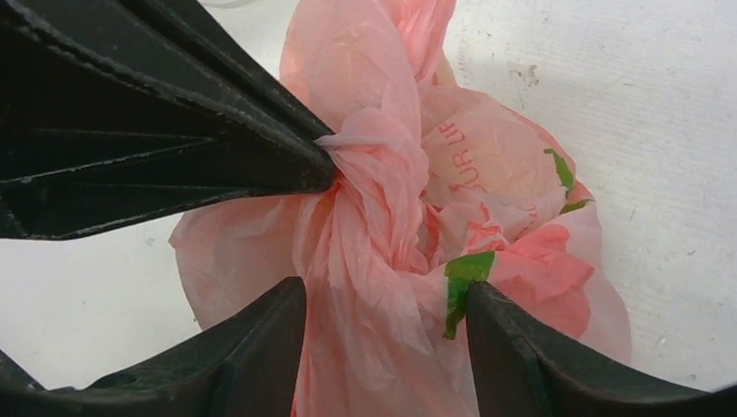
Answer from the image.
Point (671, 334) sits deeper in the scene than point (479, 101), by 3.8 centimeters.
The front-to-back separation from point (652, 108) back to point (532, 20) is 5.2 centimeters.
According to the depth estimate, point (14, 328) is 43.3 centimeters from the camera.
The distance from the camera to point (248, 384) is 9.1 centimeters.
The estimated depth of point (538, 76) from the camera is 32.4 centimeters.
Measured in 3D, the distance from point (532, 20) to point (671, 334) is 22.0 centimeters.
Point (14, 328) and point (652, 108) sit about 51.7 centimeters from each other.
